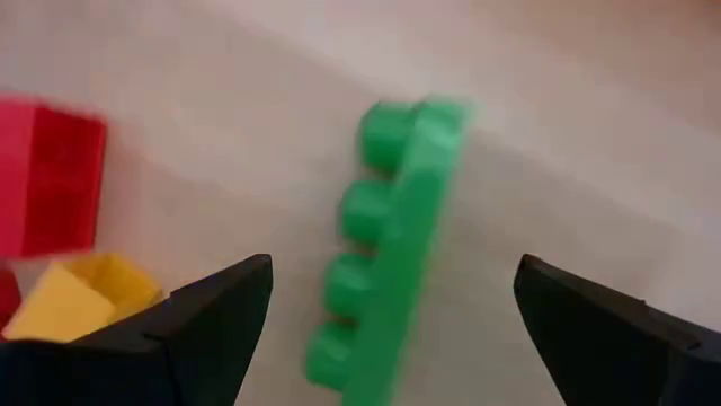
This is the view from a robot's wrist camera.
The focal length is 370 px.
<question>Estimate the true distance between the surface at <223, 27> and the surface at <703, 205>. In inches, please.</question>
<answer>9.5in</answer>
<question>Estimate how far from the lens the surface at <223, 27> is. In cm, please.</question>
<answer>17.4cm</answer>
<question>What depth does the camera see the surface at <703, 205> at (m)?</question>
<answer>0.168m</answer>
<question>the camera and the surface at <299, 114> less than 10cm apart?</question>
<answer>No</answer>
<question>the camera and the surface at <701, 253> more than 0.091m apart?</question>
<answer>Yes</answer>
